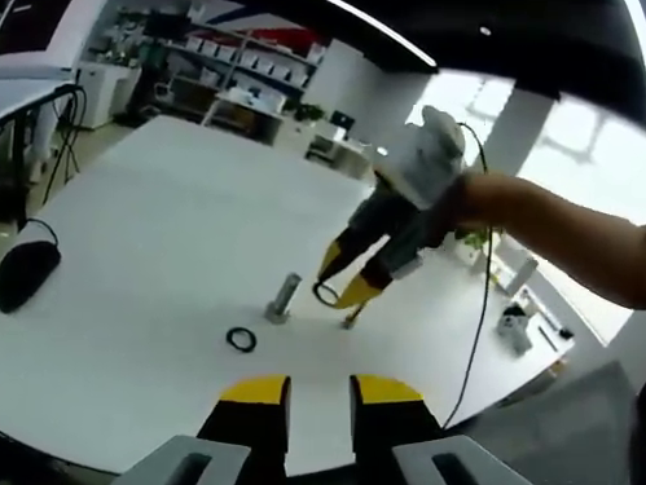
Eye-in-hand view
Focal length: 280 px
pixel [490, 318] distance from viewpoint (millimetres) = 693
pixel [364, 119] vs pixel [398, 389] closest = pixel [398, 389]
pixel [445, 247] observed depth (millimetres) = 1008
